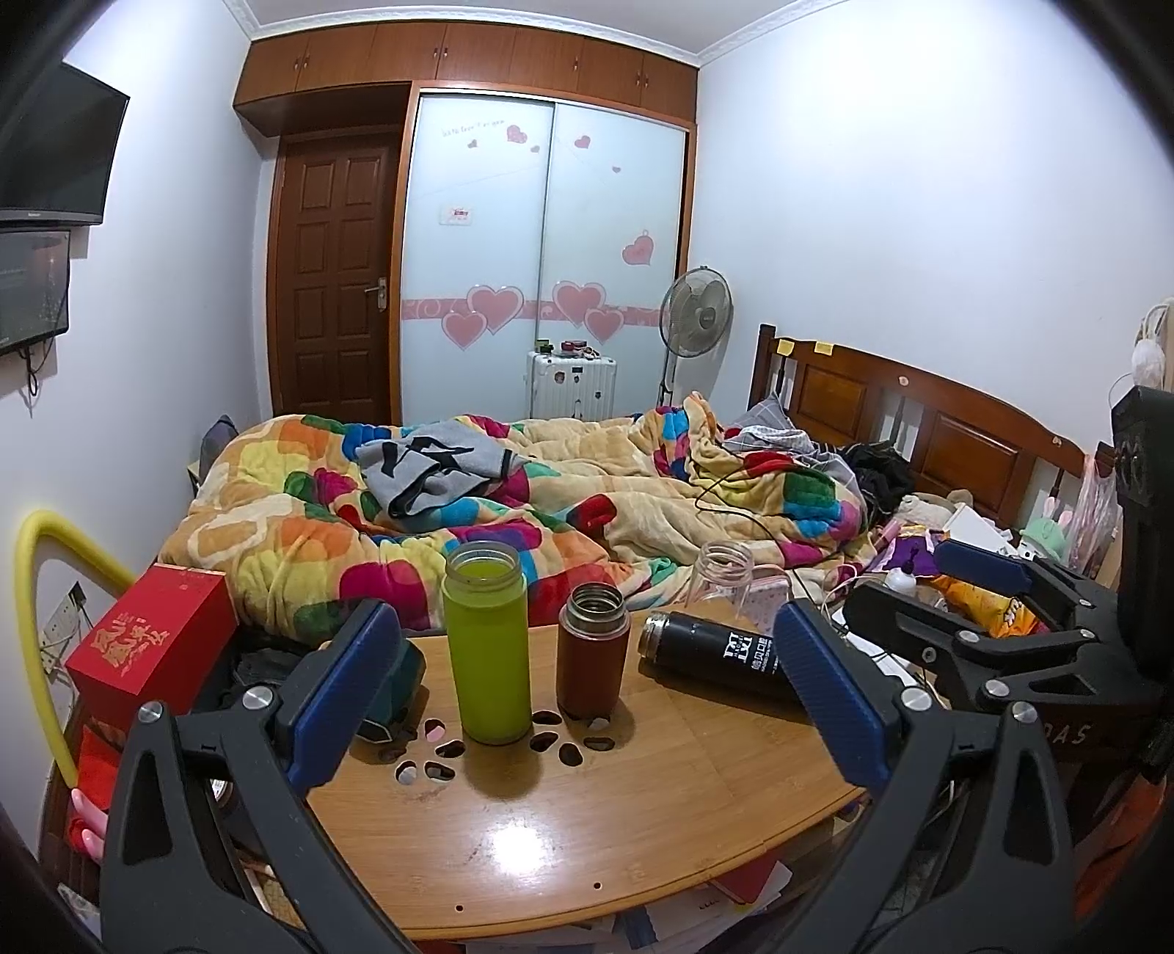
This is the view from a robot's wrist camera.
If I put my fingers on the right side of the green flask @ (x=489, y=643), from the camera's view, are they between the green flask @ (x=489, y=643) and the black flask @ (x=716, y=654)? yes
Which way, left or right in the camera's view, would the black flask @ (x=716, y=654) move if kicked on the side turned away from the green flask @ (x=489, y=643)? left
